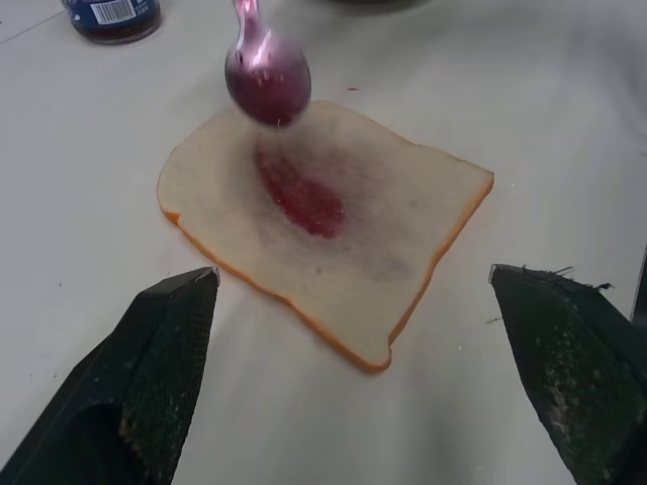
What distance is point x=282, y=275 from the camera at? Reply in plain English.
I'd say 16 centimetres.
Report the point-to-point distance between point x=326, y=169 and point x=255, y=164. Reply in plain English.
About 3 centimetres apart.
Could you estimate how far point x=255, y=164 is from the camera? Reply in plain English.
19 centimetres or so.
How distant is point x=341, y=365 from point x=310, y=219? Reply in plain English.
That's roughly 6 centimetres.
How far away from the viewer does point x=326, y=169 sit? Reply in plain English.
About 18 centimetres from the camera.
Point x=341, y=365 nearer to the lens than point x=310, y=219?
yes
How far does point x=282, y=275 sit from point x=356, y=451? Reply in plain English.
7 centimetres
